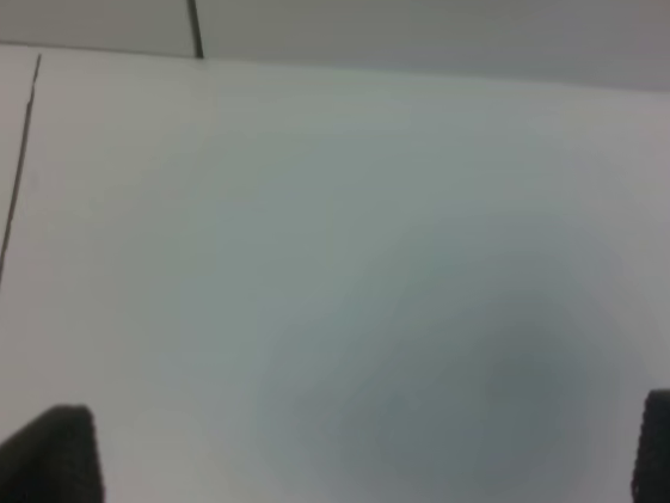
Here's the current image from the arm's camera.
Compute the norm of the vector from the surface at column 213, row 441 to the surface at column 349, row 145. Round it.
Roughly 18 centimetres.

Camera-wise, the surface at column 349, row 145 or the surface at column 57, row 466, which is closer?
The surface at column 57, row 466.

Which one is more distant from the lens: the surface at column 213, row 441 or the surface at column 266, row 178?
The surface at column 266, row 178.

